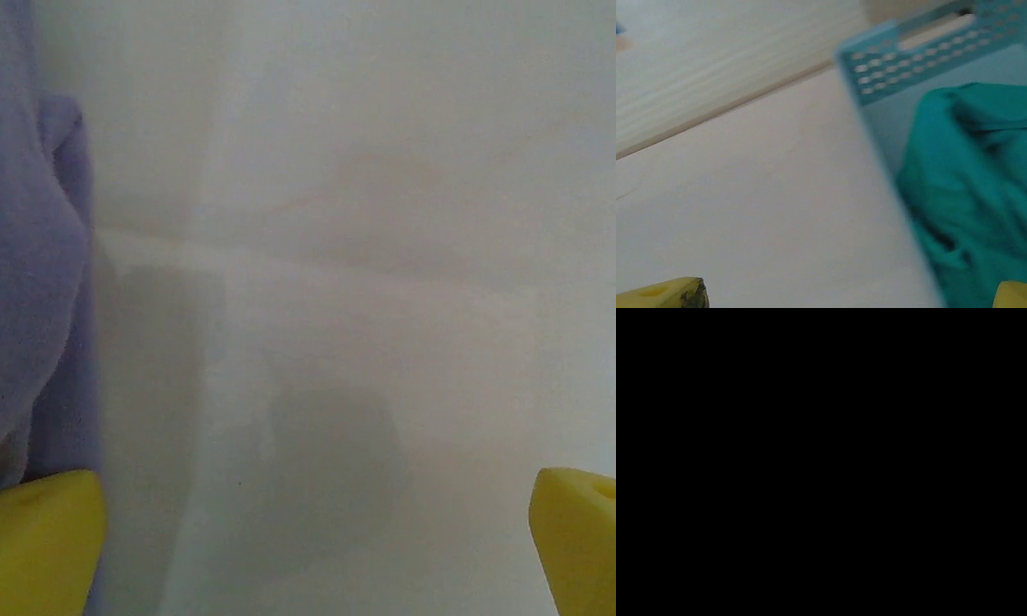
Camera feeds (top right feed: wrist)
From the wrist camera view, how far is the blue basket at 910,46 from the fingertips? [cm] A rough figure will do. 28 cm, roughly.
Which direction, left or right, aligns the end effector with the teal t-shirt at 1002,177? Right, that's it.
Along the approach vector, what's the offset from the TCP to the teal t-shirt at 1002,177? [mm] Something like 102 mm.
